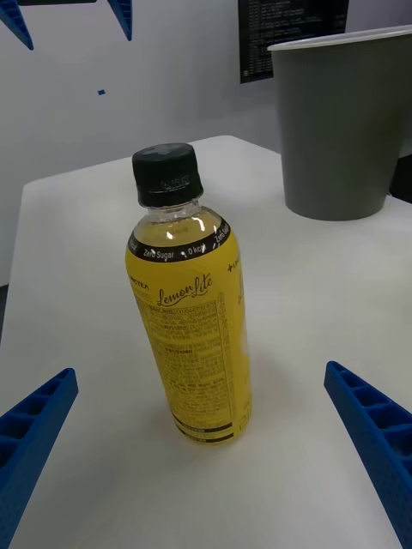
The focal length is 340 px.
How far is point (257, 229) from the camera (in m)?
0.520
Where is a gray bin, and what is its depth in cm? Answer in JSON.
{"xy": [342, 118], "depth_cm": 41.2}
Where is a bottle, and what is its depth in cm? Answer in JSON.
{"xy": [184, 273], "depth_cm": 15.9}
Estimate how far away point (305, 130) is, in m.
0.448
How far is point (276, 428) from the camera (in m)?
0.255
